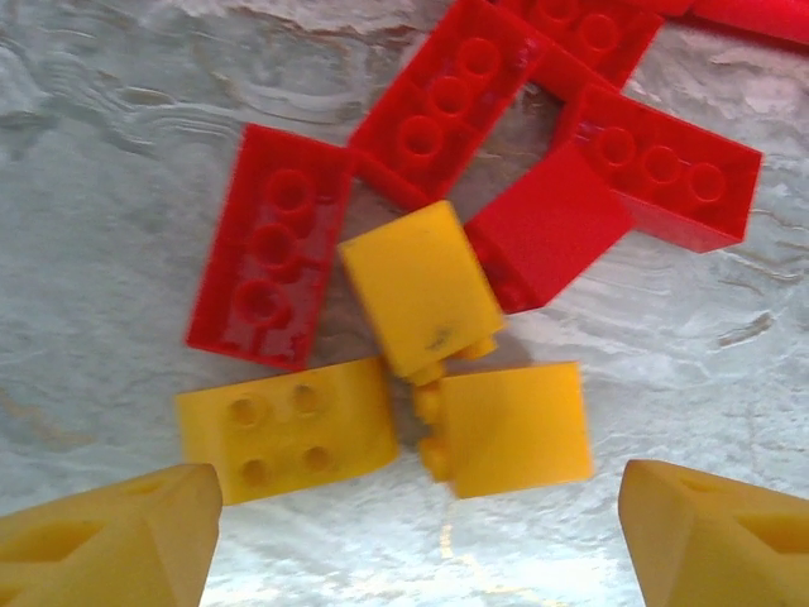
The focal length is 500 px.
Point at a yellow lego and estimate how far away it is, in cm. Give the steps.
Pixel: (413, 268)
Edge pixels: (393, 222), (453, 355)
Span in pixels = √((453 − 393)² + (355 − 222)²) = 146 px
Physical span ≈ 3.8 cm
Distance from the camera = focal length × physical span / span in pixels = 500 × 3.8 / 146 = 13.0 cm
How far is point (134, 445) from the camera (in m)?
0.147
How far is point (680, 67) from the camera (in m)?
0.184
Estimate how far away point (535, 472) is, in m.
0.130
